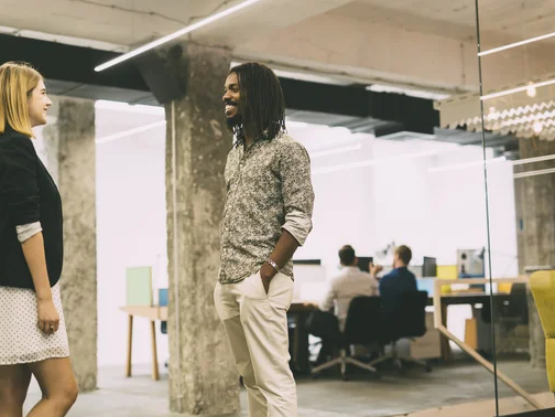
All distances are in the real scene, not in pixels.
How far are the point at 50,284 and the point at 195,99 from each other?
11.8ft

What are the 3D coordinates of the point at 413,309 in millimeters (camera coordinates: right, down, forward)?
(1334, 989, 7888)

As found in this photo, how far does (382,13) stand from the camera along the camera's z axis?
7.36m

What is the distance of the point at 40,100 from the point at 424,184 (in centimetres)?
1129

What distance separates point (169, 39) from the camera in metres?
5.32

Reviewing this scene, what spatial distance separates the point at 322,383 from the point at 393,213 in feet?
20.1

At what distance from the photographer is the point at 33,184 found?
226 centimetres

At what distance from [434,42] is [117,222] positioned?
16.5ft

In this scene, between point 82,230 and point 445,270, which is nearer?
point 82,230

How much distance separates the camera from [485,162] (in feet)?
13.6

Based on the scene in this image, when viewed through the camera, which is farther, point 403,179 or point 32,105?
point 403,179

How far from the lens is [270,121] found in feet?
8.37

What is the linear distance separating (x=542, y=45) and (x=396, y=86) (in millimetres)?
4343

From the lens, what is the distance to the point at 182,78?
5814mm

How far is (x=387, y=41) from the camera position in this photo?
7.64 m

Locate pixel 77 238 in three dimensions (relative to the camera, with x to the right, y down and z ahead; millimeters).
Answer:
(-1799, 273, 7194)

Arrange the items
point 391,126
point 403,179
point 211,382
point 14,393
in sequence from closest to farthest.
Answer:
1. point 14,393
2. point 211,382
3. point 391,126
4. point 403,179

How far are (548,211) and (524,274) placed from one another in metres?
0.34

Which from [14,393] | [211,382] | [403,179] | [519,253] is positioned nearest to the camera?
[14,393]

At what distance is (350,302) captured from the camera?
751 cm

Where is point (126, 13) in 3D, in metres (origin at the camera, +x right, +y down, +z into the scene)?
(-1.12, -1.44, 5.94)

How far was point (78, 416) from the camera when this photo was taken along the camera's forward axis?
18.4 feet

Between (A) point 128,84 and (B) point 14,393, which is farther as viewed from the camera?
(A) point 128,84
